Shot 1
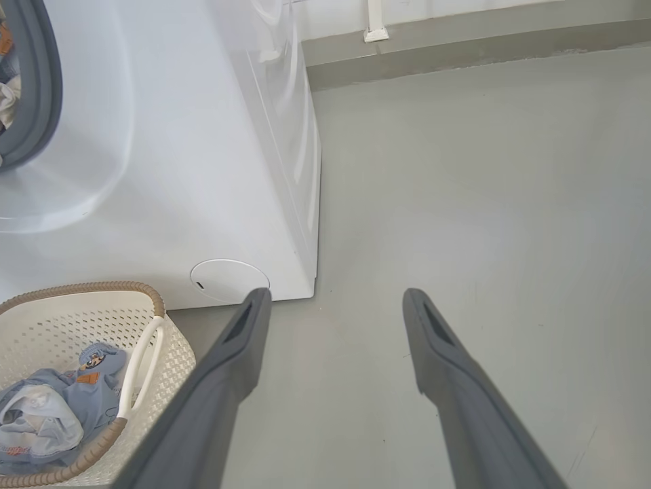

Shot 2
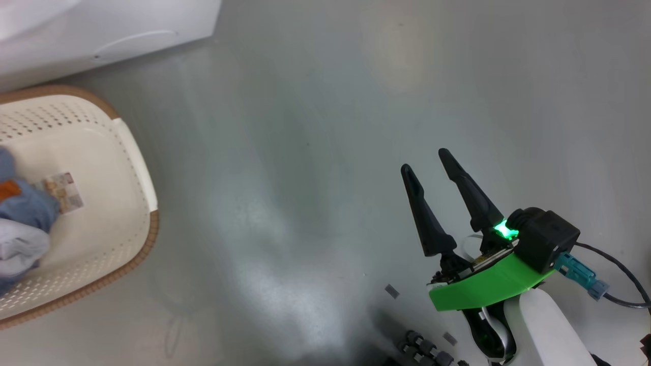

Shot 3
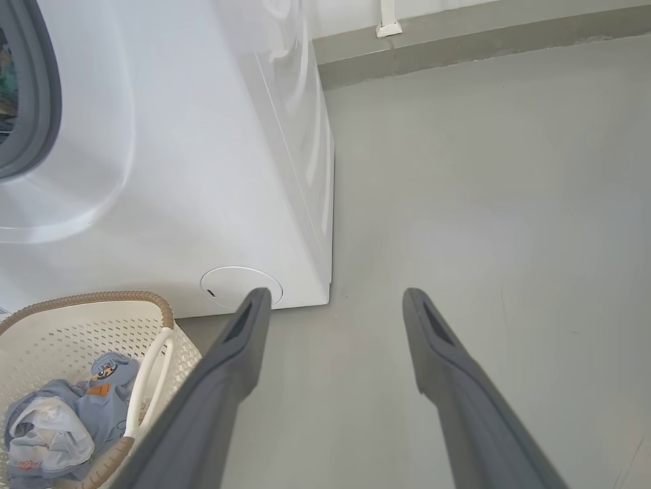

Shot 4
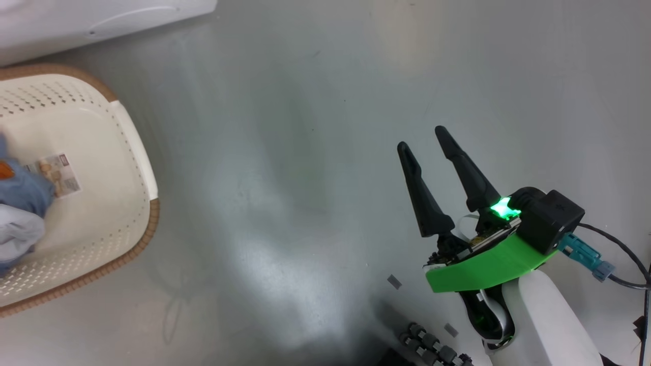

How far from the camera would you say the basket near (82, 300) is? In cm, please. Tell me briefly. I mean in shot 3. Close to 41.4 cm.
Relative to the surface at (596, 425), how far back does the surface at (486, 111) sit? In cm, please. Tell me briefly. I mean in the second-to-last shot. About 38.7 cm.
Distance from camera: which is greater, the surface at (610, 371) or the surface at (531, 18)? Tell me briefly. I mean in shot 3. The surface at (531, 18) is the farther one.
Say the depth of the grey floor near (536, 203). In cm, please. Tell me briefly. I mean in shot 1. About 53.7 cm.
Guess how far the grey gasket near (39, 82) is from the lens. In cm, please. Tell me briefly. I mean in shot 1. About 26.1 cm.
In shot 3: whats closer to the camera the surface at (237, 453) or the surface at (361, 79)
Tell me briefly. That would be the surface at (237, 453).
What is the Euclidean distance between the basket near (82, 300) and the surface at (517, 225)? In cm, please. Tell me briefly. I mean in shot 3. Best guess: 59.7 cm.
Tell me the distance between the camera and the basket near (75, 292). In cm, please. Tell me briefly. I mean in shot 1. Roughly 42.4 cm.
